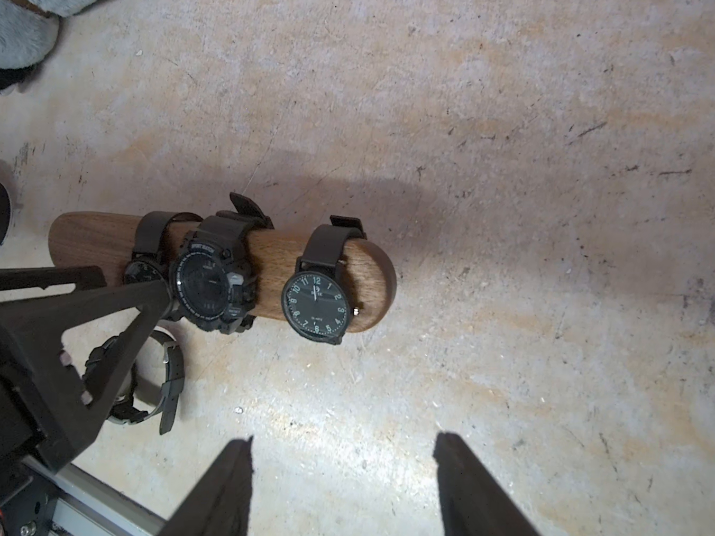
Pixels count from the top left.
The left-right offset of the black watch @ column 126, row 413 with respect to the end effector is 17.9 centimetres left.
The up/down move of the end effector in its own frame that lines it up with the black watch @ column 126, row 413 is 14.7 centimetres down.
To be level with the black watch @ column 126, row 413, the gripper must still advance 14.8 centimetres.
